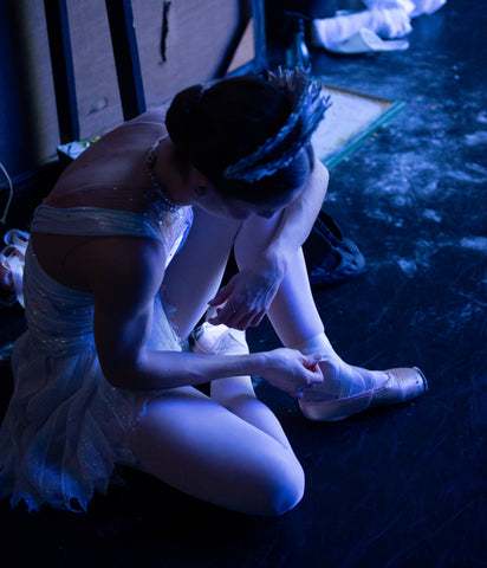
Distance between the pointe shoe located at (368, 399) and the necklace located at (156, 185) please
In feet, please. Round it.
2
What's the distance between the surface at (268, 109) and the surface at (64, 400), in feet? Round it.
2
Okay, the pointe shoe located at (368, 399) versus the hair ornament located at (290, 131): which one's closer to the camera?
hair ornament
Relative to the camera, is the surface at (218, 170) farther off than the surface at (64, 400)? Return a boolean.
False
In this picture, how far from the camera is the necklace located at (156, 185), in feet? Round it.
4
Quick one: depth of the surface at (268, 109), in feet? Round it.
4
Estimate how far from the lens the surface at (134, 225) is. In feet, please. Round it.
4
